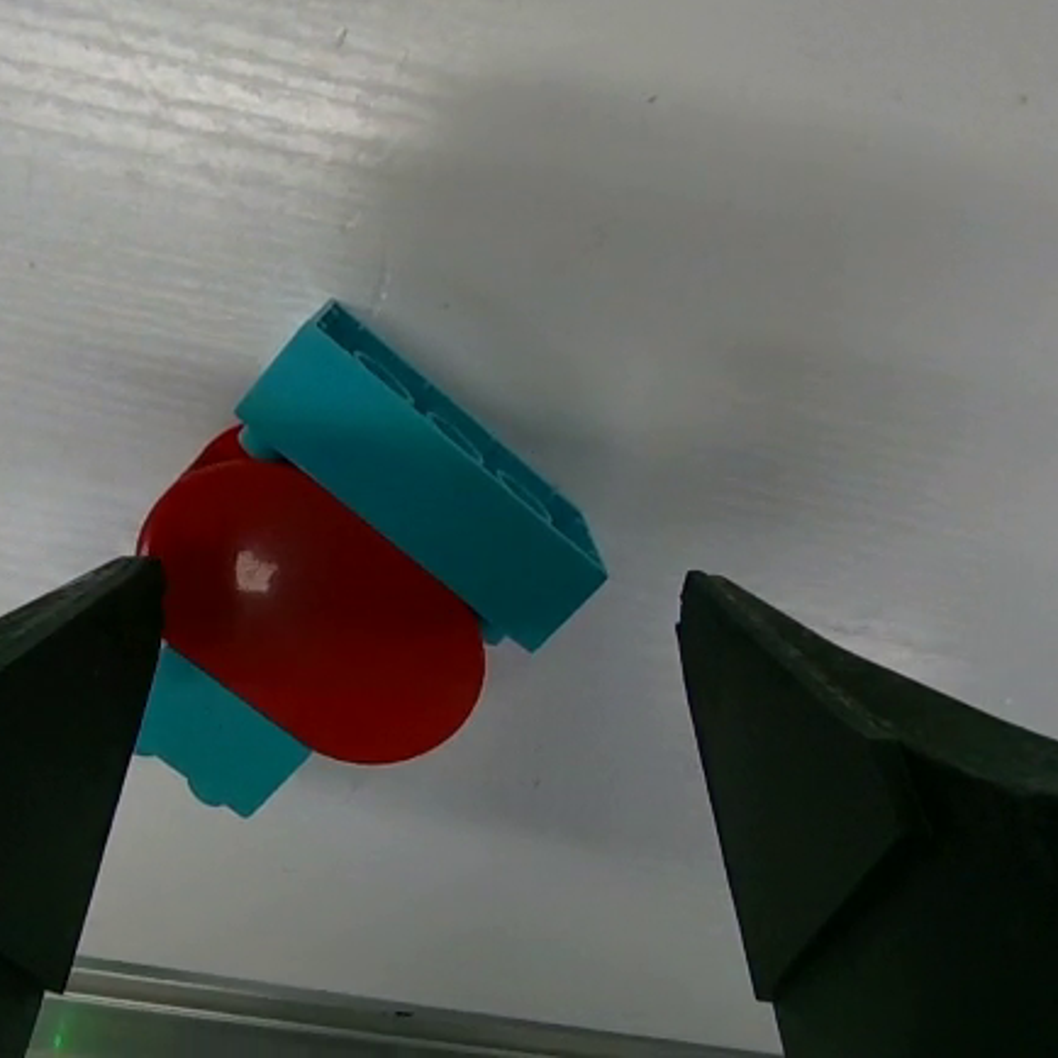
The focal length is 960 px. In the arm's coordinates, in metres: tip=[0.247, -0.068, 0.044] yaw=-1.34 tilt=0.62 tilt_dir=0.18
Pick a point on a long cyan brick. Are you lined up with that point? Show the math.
Long cyan brick: at (427, 474)
Where the gripper would land if it went straight down: (414, 575)
Error right in the picture ≈ 0.002 m
Error up in the picture ≈ 0.017 m
Picture right, in the arm's axes = (cos(yaw), sin(yaw)) = (cos(-1.34), sin(-1.34)) = (0.229, -0.973)
Picture up, in the arm's axes = (-sin(yaw), cos(yaw)) = (0.973, 0.229)
Move = error right * picture right + error up * picture up = 0.002 * (0.229, -0.973) + 0.017 * (0.973, 0.229) = (0.017, 0.002) m
Goal = tip + move = (0.247, -0.068) + (0.017, 0.002) = (0.264, -0.066) m
Length of the move = sqrt(0.017^2 + 0.002^2) = 0.017 m
Lined up (within 0.02 m)? 0.017 < 0.02, so yes
